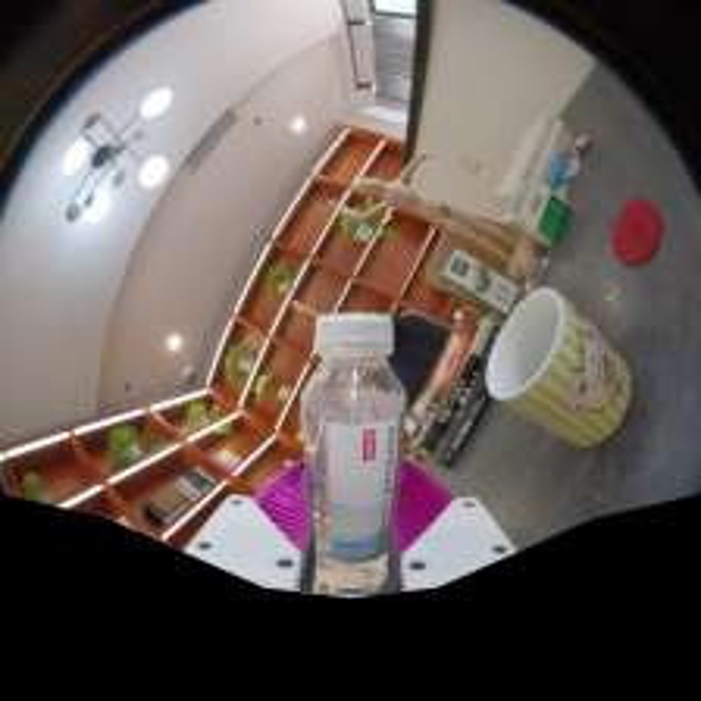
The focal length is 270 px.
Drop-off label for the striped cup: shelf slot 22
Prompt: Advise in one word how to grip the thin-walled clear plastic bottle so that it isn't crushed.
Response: Gently

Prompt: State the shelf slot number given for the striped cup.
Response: Shelf slot 22

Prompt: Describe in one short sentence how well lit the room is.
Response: The room is brightly lit by ceiling lights and glowing shelf strips.

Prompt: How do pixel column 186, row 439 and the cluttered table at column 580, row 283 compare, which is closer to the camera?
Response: the cluttered table at column 580, row 283

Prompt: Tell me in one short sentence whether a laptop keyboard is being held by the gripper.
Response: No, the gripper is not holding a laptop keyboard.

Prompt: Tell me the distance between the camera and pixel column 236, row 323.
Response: 8.4 feet

